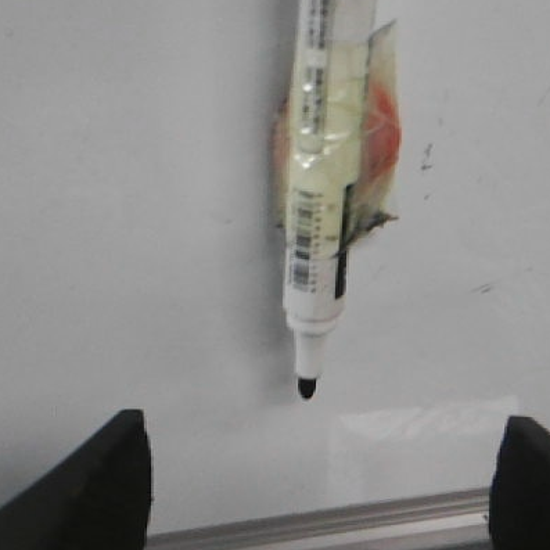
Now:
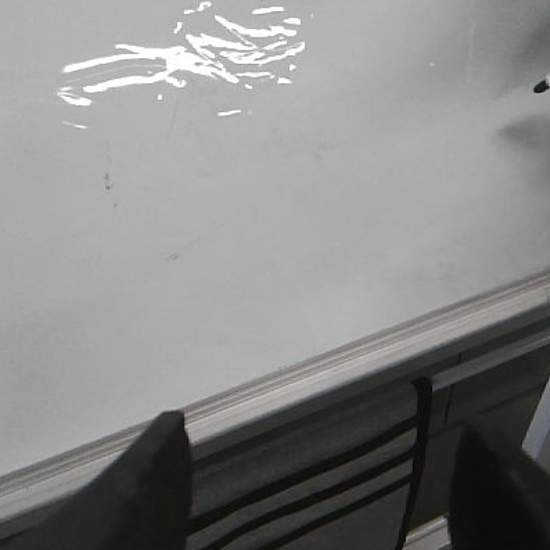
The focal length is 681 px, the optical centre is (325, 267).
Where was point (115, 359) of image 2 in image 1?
[359, 413]
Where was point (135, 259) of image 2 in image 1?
[429, 282]
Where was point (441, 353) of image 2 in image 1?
out of view
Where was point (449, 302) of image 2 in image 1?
out of view
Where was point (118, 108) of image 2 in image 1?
[481, 39]
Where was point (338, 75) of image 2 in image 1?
out of view
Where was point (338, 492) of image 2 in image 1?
out of view
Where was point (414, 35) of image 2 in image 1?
out of view
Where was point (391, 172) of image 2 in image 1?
out of view
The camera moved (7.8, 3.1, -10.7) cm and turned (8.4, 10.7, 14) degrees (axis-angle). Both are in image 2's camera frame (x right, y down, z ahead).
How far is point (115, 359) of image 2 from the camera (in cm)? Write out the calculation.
Match in image 1: (359, 413)
Lens distortion: small
With the camera's turn undone = (359, 413) rotated by (-8.4, -10.7, -14) degrees = (280, 524)
Disparity in x = 280 - 115 = 165 px
Pixels from centre = 280 - 325 = -45 px
Depth = (focal length * move right - pixels from centre * move ahead) / disparity = (681 * 7.8 - (-45) * (-10.7)) / 165 = (5311.8 - 481.5) / 165 = 4830.3 / 165 = 29.3 cm
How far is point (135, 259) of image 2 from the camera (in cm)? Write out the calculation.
Match in image 1: (429, 282)
Lens distortion: small
With the camera's turn undone = (429, 282) rotated by (-8.4, -10.7, -14) degrees = (315, 371)
Disparity in x = 315 - 135 = 180 px
Pixels from centre = 315 - 325 = -10 px
Depth = (focal length * move right - pixels from centre * move ahead) / disparity = (681 * 7.8 - (-10) * (-10.7)) / 180 = (5311.8 - 107) / 180 = 5204.8 / 180 = 28.9 cm
